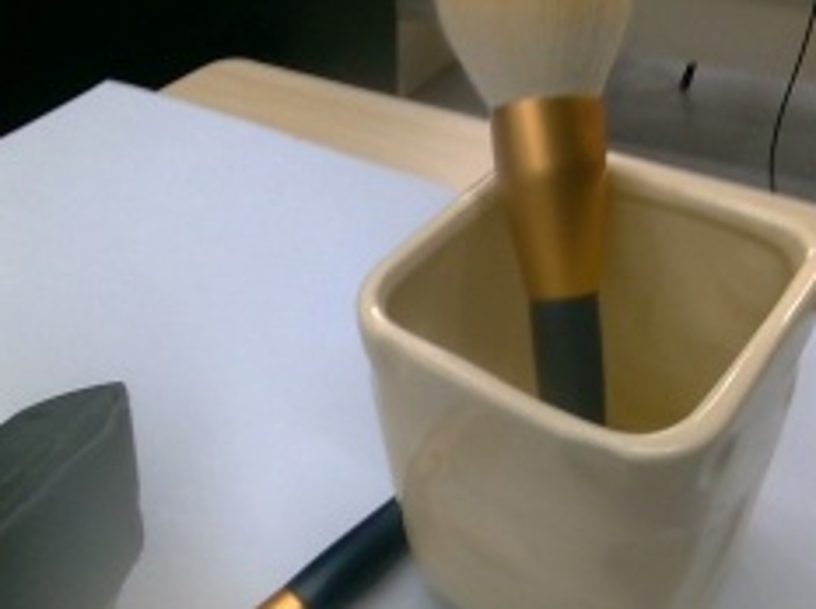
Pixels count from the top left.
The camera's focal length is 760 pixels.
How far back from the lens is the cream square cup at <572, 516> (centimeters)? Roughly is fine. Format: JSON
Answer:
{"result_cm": 15}
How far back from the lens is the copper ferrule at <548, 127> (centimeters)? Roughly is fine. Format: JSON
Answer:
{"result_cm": 17}
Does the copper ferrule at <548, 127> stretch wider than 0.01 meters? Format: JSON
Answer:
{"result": true}
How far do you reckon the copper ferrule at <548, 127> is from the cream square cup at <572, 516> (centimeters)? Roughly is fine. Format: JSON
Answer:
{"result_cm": 8}
